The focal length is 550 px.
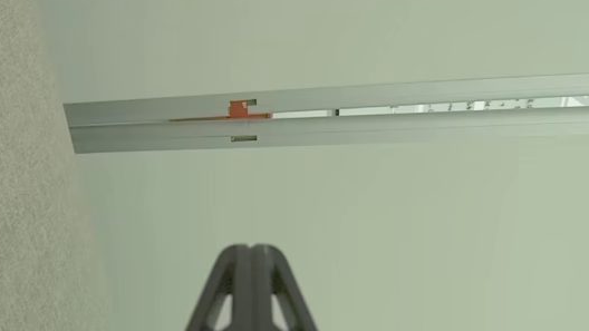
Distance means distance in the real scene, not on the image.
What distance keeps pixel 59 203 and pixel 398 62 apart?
0.505 metres

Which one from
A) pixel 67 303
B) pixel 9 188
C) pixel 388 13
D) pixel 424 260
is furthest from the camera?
pixel 424 260

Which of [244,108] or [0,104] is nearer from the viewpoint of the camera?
[0,104]

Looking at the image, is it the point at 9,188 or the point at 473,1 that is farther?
the point at 473,1

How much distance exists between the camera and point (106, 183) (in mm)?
776

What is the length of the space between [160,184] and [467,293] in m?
0.536

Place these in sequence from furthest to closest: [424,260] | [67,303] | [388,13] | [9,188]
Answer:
1. [424,260]
2. [388,13]
3. [67,303]
4. [9,188]

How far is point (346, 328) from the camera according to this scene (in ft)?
3.029

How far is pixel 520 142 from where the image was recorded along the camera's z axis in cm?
81.1

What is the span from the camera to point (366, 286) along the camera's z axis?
0.892m

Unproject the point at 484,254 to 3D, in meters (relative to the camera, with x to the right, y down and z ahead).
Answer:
(0.302, 0.142, 0.887)

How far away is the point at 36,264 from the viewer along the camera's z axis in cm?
31.4

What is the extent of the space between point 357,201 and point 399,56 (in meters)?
0.214

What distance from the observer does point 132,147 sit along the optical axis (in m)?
0.754

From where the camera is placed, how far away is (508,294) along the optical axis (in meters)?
0.925

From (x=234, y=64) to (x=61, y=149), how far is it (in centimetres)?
36.4

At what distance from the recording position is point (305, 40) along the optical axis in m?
0.719

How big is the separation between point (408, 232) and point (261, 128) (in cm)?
28.6

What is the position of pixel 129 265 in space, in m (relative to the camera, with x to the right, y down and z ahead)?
(-0.259, 0.157, 0.829)

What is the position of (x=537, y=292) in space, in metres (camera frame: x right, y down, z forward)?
(0.403, 0.212, 0.928)

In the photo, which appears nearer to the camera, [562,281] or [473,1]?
[473,1]

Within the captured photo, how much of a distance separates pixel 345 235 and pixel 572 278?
0.393 metres

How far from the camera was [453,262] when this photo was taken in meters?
0.887
